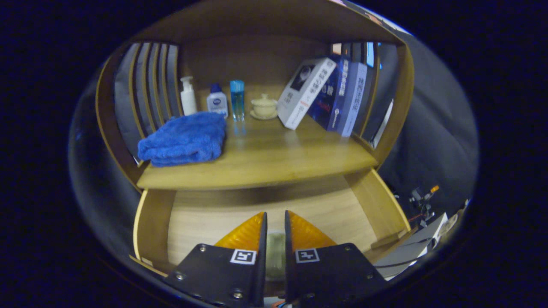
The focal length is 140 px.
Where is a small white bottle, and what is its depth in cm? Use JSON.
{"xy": [217, 101], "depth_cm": 35.5}
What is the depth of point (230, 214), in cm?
28.0
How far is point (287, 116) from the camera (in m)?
0.35
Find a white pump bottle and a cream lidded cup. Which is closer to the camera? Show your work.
White pump bottle: pixel (187, 96), depth: about 31.0 cm
Cream lidded cup: pixel (263, 107), depth: about 36.6 cm
Comparison: 31.0 < 36.6
Closer to the camera: white pump bottle
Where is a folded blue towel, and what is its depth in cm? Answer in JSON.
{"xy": [183, 139], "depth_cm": 20.1}
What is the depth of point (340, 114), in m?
0.34
